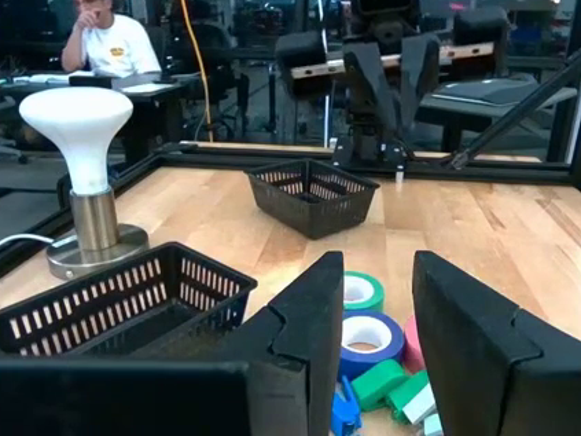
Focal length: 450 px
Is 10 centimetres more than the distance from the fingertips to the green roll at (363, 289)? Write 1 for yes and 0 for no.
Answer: 0
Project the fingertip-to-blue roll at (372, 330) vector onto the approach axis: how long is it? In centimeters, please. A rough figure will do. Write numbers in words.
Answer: twenty centimetres
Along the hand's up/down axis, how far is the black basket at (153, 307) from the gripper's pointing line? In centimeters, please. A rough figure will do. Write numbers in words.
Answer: down seventeen centimetres
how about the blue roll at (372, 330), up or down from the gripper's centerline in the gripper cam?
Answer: down
